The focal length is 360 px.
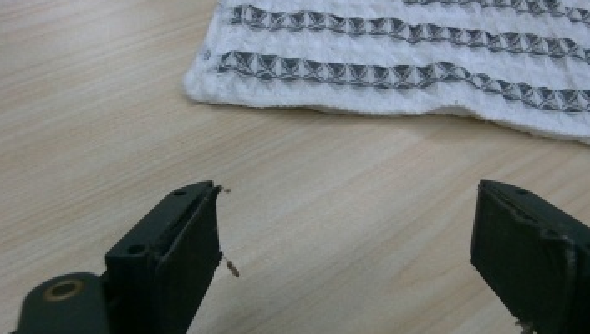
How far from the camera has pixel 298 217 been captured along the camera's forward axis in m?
0.134

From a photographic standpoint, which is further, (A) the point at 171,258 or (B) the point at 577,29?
(B) the point at 577,29

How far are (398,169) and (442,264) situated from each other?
0.134ft

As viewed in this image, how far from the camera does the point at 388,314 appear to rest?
0.117 m

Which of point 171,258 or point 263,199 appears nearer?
point 171,258

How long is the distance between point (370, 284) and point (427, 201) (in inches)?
1.62

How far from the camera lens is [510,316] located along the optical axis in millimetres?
119

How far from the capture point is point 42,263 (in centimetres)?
12.3

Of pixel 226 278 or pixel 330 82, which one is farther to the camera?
pixel 330 82

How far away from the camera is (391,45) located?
0.177 meters

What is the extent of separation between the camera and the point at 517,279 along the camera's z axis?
74 millimetres

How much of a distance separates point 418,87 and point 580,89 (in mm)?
82

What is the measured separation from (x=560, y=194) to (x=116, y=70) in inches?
7.84

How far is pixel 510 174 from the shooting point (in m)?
0.147

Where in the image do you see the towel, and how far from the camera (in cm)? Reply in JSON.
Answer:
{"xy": [430, 50], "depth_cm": 17.5}

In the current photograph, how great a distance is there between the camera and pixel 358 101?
160mm

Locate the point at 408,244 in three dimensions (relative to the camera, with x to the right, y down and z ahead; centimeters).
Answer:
(4.2, 2.8, 13.0)

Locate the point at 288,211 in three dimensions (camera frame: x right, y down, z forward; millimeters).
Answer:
(-2, 17, 135)
